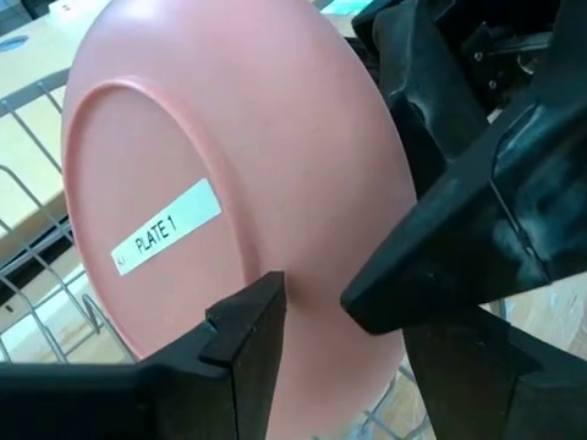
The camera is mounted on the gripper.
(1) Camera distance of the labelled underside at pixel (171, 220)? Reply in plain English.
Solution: 136 mm or so.
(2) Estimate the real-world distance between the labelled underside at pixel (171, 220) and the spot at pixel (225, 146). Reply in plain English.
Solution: 41 mm
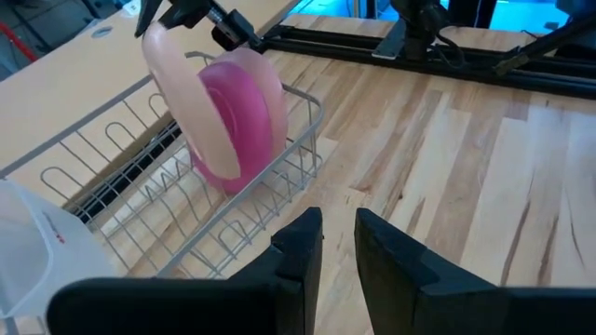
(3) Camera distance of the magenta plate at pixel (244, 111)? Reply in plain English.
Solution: 385 mm or so.
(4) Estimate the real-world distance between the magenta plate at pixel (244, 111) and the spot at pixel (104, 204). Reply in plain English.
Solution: 325 mm
